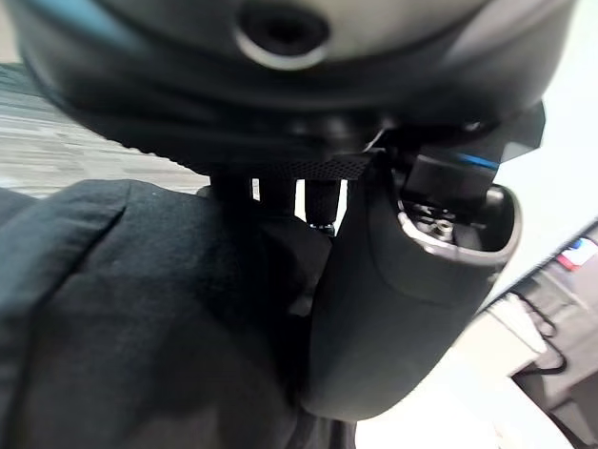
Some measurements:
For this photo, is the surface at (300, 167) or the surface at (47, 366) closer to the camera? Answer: the surface at (47, 366)
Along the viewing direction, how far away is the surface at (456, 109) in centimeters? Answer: 5.1 cm
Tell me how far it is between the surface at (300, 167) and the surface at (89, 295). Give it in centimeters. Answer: 6.7 cm
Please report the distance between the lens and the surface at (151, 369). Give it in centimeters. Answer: 6.6 cm
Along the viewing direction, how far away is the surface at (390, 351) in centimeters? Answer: 6.9 cm
